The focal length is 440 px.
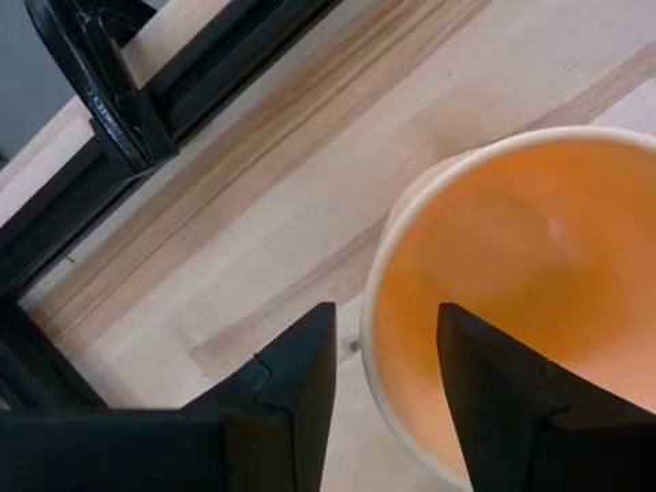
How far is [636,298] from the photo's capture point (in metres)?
0.12

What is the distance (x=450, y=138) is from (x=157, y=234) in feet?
0.43

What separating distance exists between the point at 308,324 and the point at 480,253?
0.10 m

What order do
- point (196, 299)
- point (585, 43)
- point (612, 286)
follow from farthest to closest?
point (196, 299) → point (585, 43) → point (612, 286)

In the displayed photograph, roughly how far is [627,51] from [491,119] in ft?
0.18

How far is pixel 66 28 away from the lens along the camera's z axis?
15.1cm

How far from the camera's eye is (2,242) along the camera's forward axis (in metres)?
0.19

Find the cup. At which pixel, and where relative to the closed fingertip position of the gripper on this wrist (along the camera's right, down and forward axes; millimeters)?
(569,274), offset (70, -10, 45)

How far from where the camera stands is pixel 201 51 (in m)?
0.17

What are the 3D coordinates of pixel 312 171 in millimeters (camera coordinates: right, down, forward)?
(-6, -31, 184)

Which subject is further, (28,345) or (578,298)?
(28,345)

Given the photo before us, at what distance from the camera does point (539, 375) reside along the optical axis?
0.223 feet

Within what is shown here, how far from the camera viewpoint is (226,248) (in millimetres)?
196

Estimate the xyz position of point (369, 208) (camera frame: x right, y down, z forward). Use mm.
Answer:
(17, -16, 184)

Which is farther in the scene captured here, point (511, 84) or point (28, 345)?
point (28, 345)

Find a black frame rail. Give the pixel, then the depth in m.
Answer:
(118, 111), 0.160 m

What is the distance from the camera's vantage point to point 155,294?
20.6 centimetres

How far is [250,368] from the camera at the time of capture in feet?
0.24

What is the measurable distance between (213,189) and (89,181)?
0.05 m
